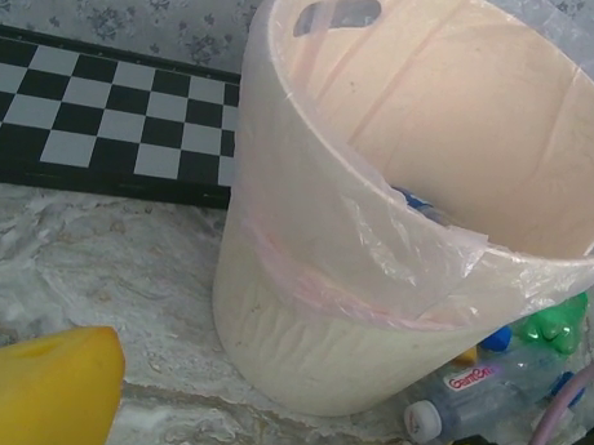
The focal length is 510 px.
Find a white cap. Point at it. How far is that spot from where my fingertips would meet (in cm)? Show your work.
Where the fingertips would meet: at (373, 353), depth ~ 9.3 cm
White cap: at (421, 419), depth ~ 43.2 cm
Forward = object depth - fingertip depth = 43.2 - 9.3 = 33.9 cm
Right of the fingertips ~ 4.6 cm
Down from the fingertips ~ 18.5 cm
Total distance = sqrt(forward**2 + right**2 + down**2) = sqrt(33.9**2 + 4.6**2 + 18.5**2) = 38.9 cm
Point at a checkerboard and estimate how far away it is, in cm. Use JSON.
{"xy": [48, 111], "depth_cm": 49.2}
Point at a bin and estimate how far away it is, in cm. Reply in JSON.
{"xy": [421, 81], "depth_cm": 46.2}
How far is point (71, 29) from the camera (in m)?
0.617
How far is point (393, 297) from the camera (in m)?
0.242
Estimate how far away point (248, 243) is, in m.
0.303
